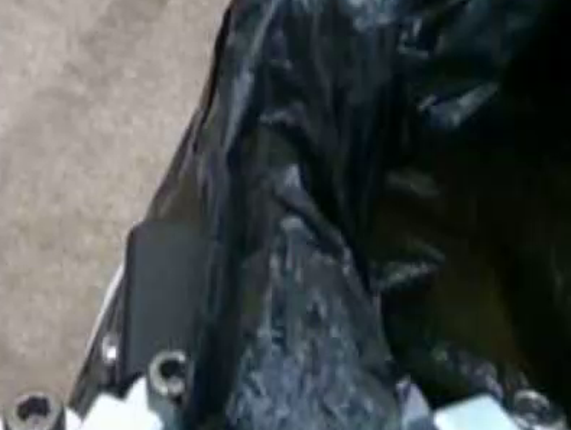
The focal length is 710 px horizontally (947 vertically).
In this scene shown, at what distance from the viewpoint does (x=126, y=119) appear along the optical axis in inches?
25.13

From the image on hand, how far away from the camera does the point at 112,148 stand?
2.010 ft

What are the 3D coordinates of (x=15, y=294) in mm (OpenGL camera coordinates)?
(-200, -44, -497)

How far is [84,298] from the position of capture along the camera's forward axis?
51.4cm

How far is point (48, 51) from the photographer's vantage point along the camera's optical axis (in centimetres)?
66.1

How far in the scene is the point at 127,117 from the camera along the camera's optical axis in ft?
2.10

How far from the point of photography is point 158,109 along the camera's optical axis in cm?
65.9

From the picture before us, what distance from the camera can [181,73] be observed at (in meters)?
0.70

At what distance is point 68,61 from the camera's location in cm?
66.1

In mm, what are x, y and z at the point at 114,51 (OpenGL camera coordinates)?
(-172, 123, -691)

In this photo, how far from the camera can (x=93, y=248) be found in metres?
0.54
